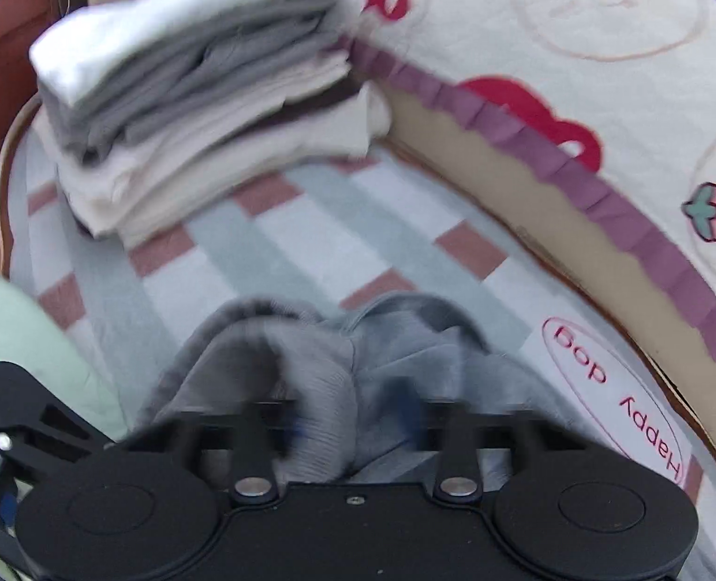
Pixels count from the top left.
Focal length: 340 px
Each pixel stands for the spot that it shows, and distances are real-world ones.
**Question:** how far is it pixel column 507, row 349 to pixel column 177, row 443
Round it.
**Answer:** 0.29 meters

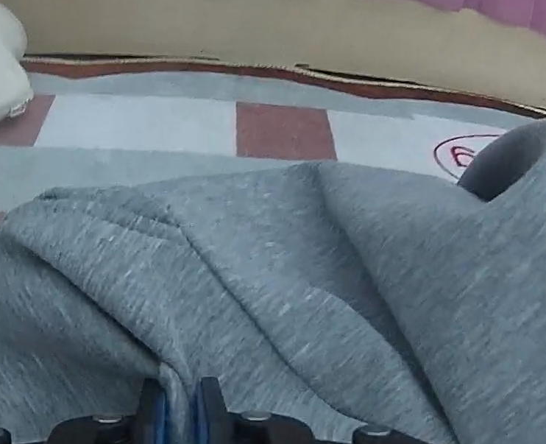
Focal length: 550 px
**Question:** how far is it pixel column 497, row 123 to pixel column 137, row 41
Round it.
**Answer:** 0.30 meters

